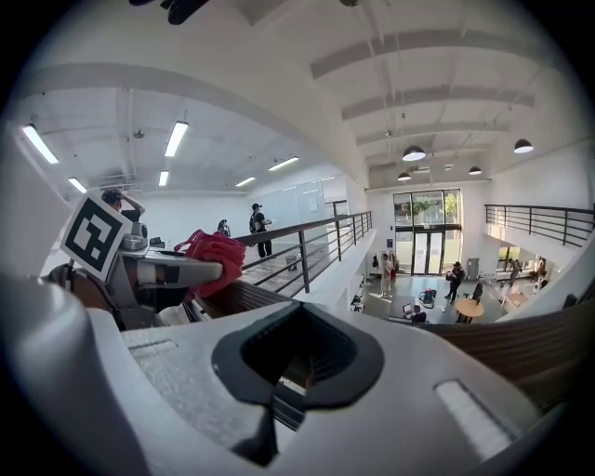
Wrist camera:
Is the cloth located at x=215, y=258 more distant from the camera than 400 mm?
No.
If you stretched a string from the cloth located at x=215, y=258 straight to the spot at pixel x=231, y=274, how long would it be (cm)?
About 3.5 cm.
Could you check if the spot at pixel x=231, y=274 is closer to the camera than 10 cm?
No.
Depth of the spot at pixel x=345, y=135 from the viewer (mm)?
About 3105 mm.
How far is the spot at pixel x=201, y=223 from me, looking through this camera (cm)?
About 515.1 cm.
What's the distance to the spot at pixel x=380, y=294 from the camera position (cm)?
About 514.4 cm.
